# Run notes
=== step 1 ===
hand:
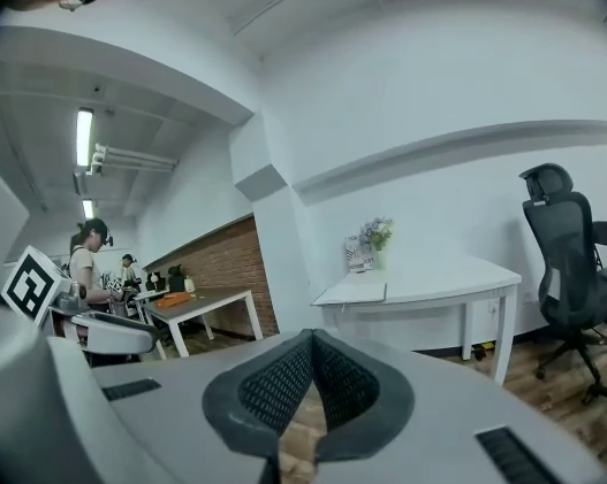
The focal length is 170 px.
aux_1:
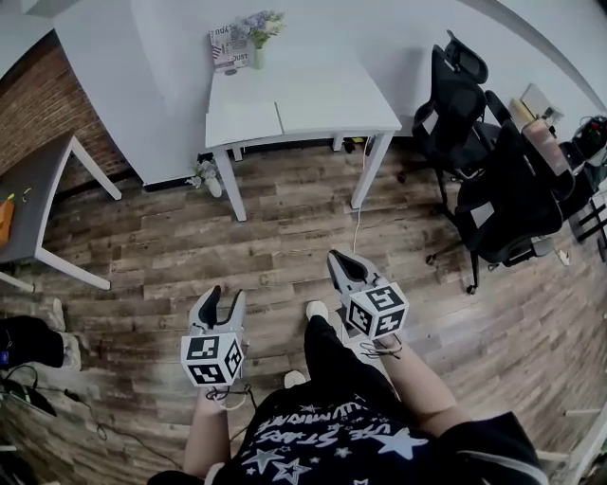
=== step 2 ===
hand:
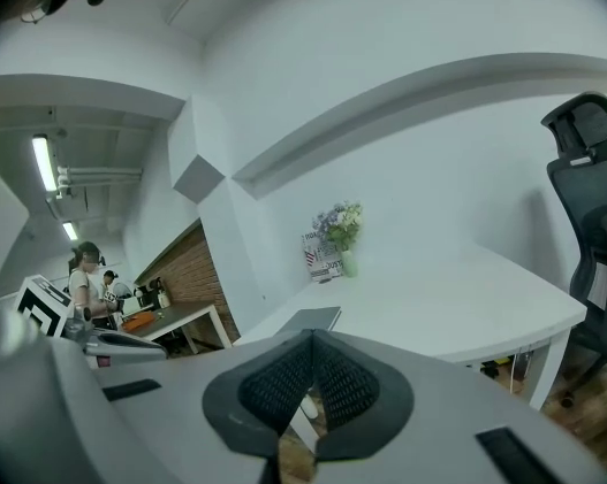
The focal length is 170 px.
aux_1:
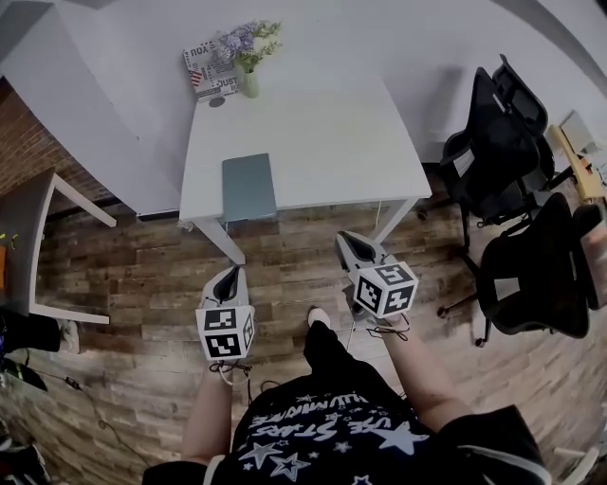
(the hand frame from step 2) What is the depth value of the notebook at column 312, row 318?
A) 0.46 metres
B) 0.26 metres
A
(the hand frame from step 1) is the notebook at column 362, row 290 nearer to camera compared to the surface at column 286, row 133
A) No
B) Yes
B
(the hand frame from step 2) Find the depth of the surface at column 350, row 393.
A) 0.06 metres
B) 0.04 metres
A
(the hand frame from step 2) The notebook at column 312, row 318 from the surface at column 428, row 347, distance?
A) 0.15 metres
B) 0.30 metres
B
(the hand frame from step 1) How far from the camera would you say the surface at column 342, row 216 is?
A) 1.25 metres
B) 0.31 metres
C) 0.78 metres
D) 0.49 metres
A
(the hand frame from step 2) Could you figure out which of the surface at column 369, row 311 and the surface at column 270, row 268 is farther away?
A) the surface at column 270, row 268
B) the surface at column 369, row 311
A
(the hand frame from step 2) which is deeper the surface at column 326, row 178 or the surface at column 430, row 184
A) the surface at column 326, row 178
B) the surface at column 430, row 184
A
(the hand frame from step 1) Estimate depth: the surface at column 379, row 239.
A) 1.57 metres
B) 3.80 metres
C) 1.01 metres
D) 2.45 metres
C
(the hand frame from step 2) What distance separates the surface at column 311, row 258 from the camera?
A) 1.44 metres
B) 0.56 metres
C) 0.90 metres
C
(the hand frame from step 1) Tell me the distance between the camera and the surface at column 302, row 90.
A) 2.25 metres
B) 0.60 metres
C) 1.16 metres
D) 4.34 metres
C
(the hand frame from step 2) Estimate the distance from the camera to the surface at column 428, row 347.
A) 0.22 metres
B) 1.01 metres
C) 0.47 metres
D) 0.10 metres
A
